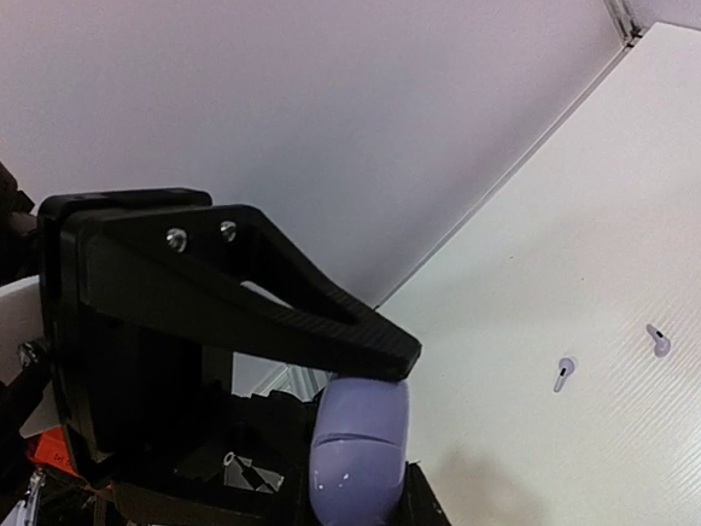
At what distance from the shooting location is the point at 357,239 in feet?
1.928

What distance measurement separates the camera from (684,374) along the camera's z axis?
10.16 inches

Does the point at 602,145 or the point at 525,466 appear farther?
the point at 602,145

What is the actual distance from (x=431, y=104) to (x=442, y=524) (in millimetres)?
520

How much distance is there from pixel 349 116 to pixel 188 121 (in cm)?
19.5

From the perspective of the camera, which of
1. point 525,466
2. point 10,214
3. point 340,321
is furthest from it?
point 525,466

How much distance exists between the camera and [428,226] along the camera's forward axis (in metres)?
0.609

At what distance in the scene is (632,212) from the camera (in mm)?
367

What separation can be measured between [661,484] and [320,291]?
329mm

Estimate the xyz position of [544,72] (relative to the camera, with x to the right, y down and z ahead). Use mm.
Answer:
(288, -284, 523)

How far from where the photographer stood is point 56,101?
1.213 feet

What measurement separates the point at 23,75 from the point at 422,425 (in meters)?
0.615

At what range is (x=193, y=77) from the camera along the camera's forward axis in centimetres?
41.2

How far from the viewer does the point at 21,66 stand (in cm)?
33.2

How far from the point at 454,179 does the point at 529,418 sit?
0.355 metres

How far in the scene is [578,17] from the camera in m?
0.485

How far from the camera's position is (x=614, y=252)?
0.365 metres

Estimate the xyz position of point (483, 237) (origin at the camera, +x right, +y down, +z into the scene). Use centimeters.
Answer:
(17.1, -3.4, 51.3)

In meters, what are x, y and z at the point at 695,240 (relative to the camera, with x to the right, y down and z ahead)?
(0.332, -0.024, 0.300)

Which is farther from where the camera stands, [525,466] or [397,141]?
[397,141]

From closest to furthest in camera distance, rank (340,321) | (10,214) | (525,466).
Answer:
(340,321), (10,214), (525,466)

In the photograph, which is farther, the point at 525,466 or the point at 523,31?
the point at 523,31

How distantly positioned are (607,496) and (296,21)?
56.1cm
